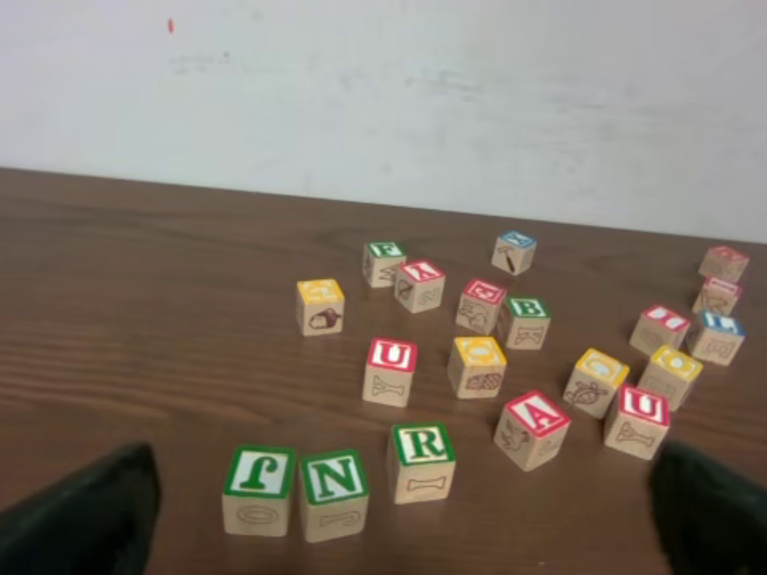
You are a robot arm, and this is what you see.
Operator: How far must the arm move sideways so the gripper is aligned with the block near column 259, row 478?
A) right: 7cm
B) left: 7cm
Robot: B)
Operator: Where is the block near column 259, row 478 vertically relative to where my hand is pointing, in the wrist camera image?
A) up: 12cm
B) down: 12cm
Robot: B)
Operator: Quick sanity check: is the green-bordered cube near column 422, row 457 closer than 13cm to the end effector tips?
A) No
B) Yes
Robot: A)
